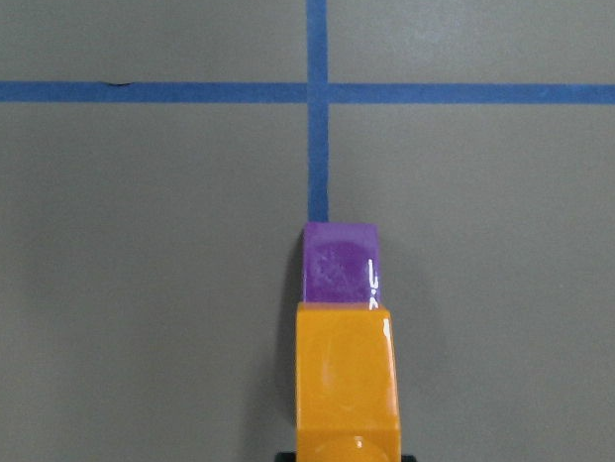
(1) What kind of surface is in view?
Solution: It is a plain, flat grey surface marked with crossing strips of tape.
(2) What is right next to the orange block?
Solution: A purple block is right next to it.
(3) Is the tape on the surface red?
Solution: No, the tape is blue.
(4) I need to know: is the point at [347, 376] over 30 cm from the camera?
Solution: nope
